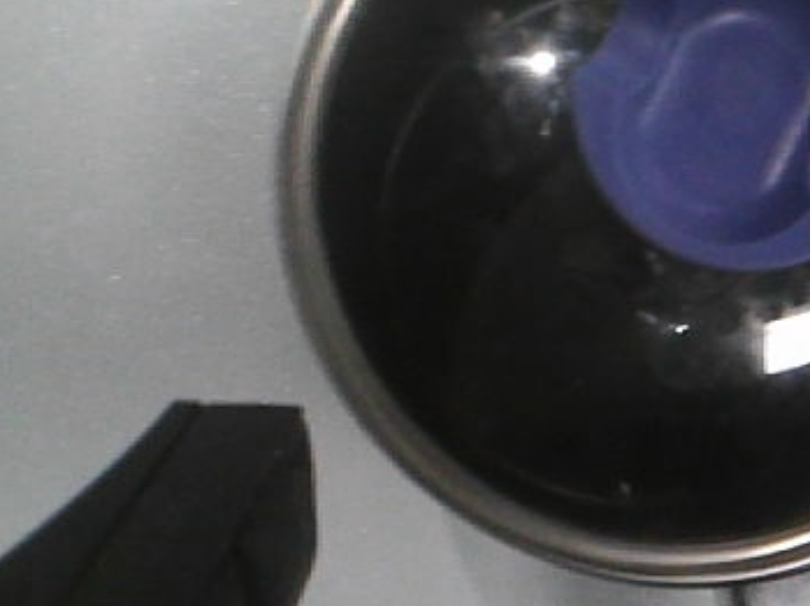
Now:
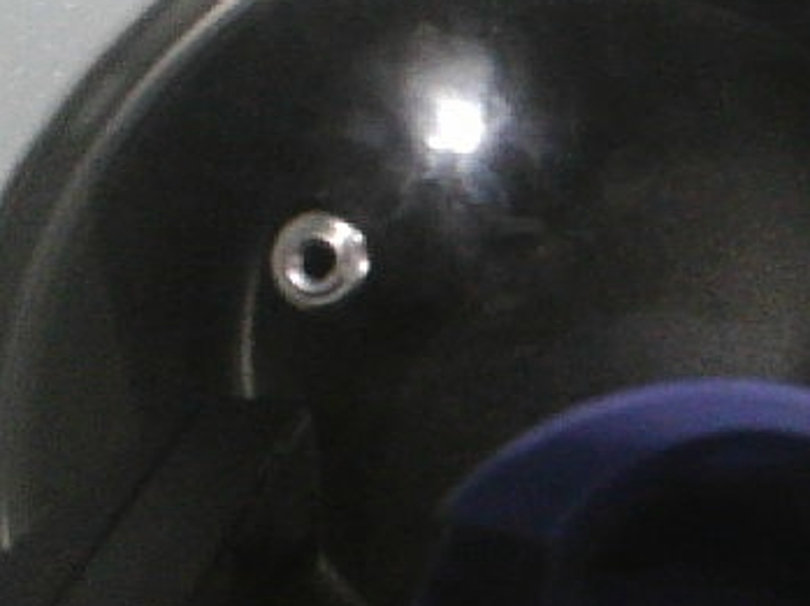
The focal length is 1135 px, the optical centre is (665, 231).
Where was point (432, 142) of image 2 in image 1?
[532, 65]
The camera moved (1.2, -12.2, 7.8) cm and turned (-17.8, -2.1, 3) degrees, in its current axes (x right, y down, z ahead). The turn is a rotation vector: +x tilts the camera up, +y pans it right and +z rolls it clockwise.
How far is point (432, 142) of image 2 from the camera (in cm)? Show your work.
Match in image 1: (532, 65)
Lens distortion: small
With the camera's turn undone = (532, 65) rotated by (17.8, 2.1, -3) degrees = (544, -317)
Disparity in y = -317 - 142 = -459 px
Pixels from centre = -317 - 231 = -548 px
Depth = (focal length · move down - pixels from centre · move ahead) / disparity = (1135 · (-12.2) - (-548) · 7.8) / (-459) = (-13847 - (-4274.4)) / (-459) = -9572.6 / (-459) = 20.9 cm
